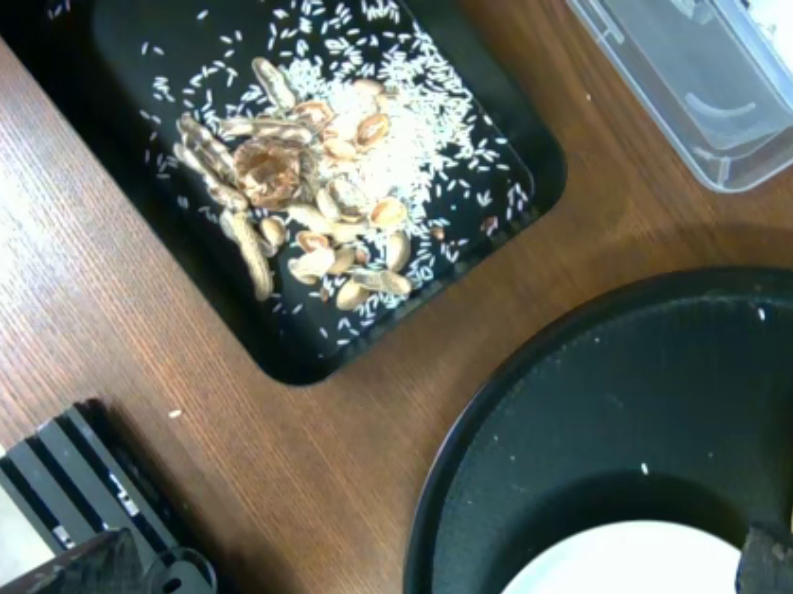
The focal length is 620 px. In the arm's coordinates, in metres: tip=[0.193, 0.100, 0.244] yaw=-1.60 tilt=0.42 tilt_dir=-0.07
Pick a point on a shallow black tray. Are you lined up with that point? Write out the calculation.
Shallow black tray: at (144, 59)
Where the gripper would land: (435, 386)
Gap right in the image ≈ -0.164 m
Gap up in the image ≈ 0.181 m
Image right, in the arm's axes = (cos(yaw), sin(yaw)) = (cos(-1.60), sin(-1.60)) = (-0.029, -1.000)
Image up, in the arm's axes = (-sin(yaw), cos(yaw)) = (1.000, -0.029)
Move = gap right × image right + gap up × image up = -0.164 × (-0.029, -1.000) + 0.181 × (1.000, -0.029) = (0.186, 0.159) m
New position = tip + move = (0.193, 0.100) + (0.186, 0.159) = (0.379, 0.259) m
Length of the move = √(0.186² + 0.159²) = 0.245 m
Lined up (within 0.02 m)? 0.245 ≥ 0.02, so no
